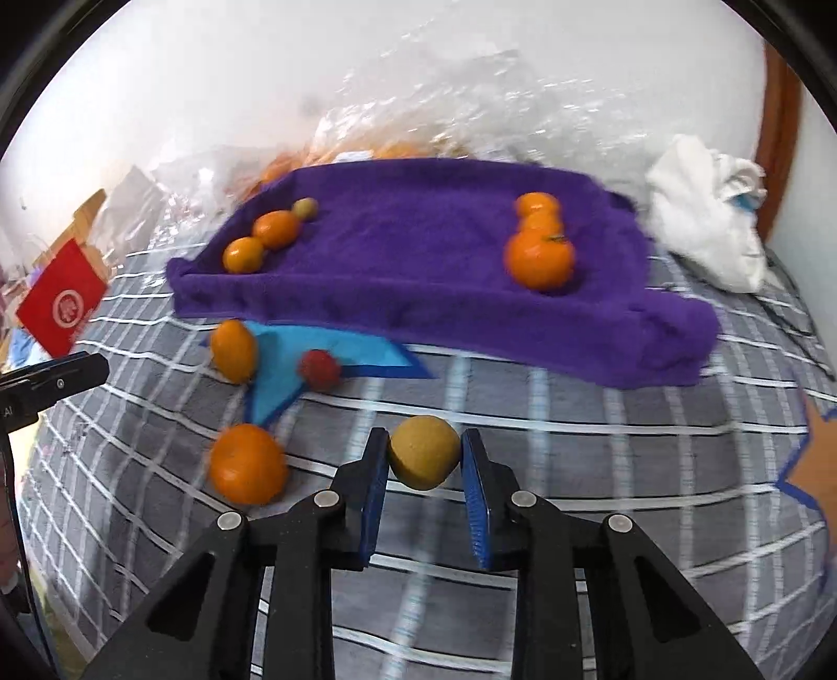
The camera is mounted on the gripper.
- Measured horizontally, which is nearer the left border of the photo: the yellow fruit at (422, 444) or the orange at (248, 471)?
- the orange
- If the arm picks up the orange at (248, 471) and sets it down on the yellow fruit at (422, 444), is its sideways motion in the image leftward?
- no
